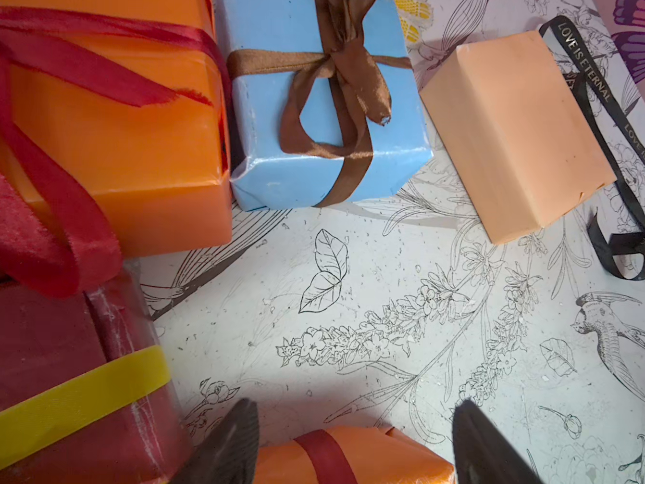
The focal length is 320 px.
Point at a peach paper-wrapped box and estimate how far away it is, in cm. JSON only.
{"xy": [532, 166], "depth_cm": 28.6}
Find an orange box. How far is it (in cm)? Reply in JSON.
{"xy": [147, 157], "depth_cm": 13.6}
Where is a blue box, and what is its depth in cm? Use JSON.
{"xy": [266, 14], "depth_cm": 20.8}
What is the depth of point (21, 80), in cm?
12.5
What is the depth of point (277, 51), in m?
0.20
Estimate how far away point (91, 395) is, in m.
0.14
